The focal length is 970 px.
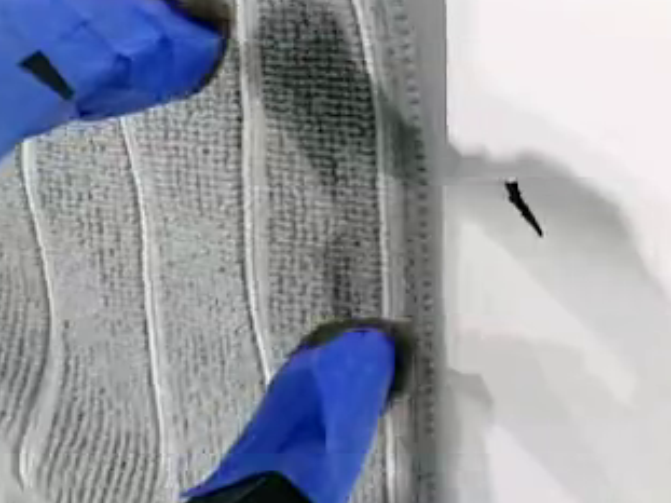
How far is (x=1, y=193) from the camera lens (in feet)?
0.671

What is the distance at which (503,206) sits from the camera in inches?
5.90

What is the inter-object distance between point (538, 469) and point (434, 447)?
0.018 m

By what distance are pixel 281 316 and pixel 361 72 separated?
0.142 feet

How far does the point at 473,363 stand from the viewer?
15.8 cm

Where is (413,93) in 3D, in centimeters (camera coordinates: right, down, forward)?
(1.2, -2.5, 15.2)

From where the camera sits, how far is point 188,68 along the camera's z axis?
150mm

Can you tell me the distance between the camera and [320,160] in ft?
0.540

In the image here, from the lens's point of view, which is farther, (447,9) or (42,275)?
(42,275)

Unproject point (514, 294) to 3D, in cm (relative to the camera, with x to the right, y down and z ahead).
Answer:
(2.8, 0.7, 15.2)

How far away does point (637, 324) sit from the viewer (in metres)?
0.143

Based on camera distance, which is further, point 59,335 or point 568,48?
point 59,335

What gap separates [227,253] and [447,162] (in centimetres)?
4.4

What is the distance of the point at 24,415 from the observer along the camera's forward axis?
8.45 inches

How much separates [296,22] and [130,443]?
9.1 centimetres

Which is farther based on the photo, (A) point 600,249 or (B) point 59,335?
(B) point 59,335

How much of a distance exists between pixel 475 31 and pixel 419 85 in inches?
0.48

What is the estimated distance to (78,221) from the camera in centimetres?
19.5

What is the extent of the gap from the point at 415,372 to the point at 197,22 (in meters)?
0.068

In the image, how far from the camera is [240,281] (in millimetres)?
172

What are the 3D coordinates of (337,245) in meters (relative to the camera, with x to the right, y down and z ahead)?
(0.000, -0.001, 0.165)
